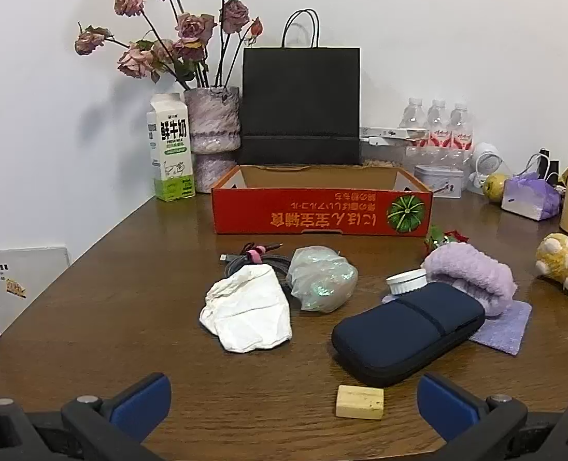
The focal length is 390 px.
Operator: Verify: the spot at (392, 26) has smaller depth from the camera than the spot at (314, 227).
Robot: No.
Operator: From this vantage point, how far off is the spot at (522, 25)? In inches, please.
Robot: Approx. 31.9 inches.
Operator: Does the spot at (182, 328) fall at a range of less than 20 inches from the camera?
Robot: Yes.
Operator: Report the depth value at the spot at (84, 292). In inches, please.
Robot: Approx. 16.2 inches.
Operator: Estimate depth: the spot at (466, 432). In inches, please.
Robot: Approx. 2.8 inches.
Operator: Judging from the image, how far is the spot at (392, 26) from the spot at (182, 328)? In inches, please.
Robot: Approx. 33.9 inches.
